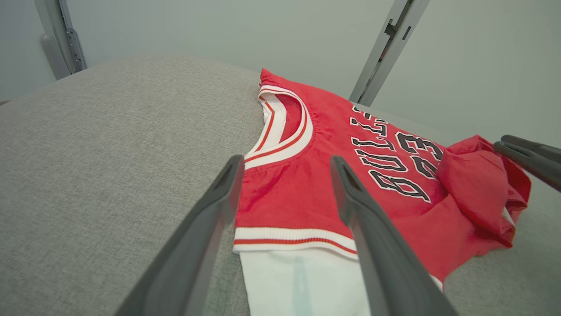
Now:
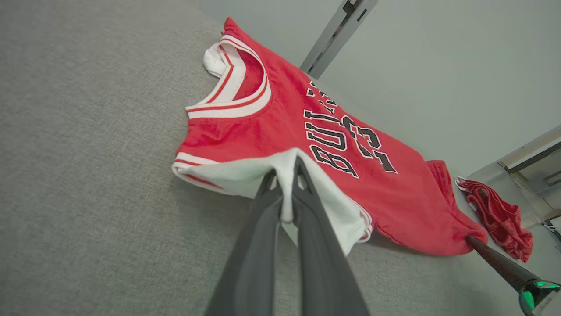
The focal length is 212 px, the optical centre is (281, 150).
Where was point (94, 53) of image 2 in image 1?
[177, 133]
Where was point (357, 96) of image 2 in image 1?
[419, 113]
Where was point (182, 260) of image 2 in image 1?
out of view
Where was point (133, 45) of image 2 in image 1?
[205, 119]
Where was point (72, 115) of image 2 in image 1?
[166, 196]
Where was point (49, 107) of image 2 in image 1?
[147, 191]
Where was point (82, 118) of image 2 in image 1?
[174, 197]
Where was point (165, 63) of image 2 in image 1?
[233, 130]
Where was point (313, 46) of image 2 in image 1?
[359, 74]
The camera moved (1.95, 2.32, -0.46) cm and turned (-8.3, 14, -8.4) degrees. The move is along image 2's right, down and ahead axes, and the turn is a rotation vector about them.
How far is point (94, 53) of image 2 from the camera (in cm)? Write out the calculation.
Match in image 1: (177, 133)
Lens distortion: too large to triangulate
Depth by eye ≈ 19.0 cm
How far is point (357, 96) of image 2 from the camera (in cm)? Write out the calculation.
Match in image 1: (419, 113)
Lens distortion: small
Corrected for the turn = (419, 113) rotated by (8.3, -14, 8.4) degrees = (362, 102)
Disparity in y = 102 − 96 = 6 px, too small to triangulate
Depth by eye ≈ 77.9 cm
